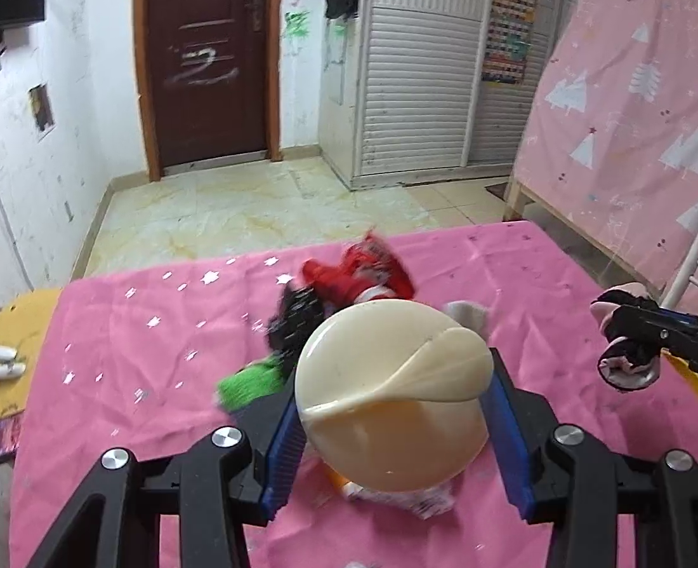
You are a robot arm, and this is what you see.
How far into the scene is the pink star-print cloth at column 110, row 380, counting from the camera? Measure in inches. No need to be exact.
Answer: 11 inches.
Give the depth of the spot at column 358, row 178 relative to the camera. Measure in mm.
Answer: 2118 millimetres.
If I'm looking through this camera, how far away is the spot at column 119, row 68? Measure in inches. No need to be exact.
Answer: 69 inches.
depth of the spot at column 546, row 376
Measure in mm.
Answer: 283 millimetres.
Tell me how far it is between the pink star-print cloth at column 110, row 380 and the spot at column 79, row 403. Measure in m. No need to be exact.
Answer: 0.04 metres.
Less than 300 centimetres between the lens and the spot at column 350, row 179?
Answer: Yes.
